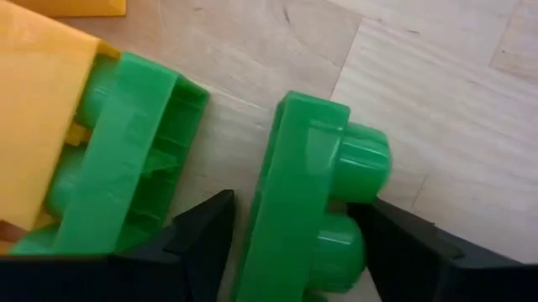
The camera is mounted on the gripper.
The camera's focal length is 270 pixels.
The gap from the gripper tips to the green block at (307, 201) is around 3.5cm.
